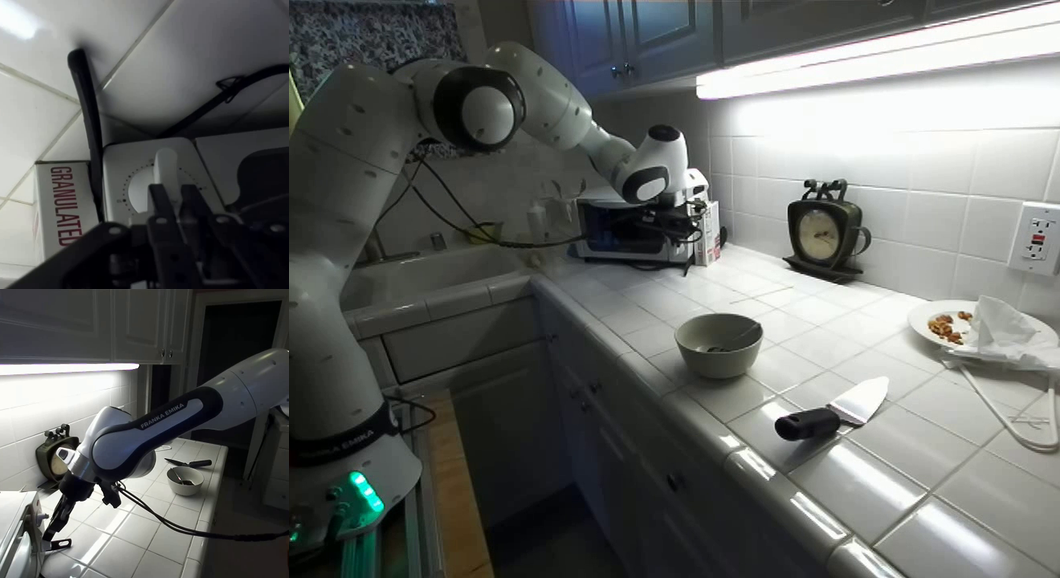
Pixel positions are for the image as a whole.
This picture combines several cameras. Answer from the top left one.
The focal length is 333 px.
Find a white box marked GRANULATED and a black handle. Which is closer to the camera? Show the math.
White box marked GRANULATED: at (66, 204), depth ≈ 22.2 cm
Black handle: at (87, 99), depth ≈ 19.4 cm
Compare the depths: 19.4 < 22.2
Closer: black handle
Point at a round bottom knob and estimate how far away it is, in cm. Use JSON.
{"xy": [166, 164], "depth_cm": 18.4}
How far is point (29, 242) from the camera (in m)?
0.338
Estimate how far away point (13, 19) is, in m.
0.164
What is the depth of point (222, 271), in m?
0.109
